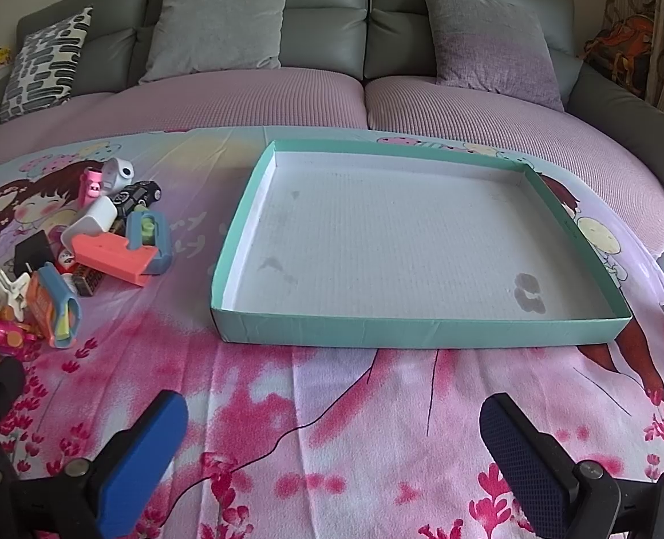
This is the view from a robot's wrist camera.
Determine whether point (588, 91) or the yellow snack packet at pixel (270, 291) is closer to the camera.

not in this picture

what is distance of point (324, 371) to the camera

7.6 in

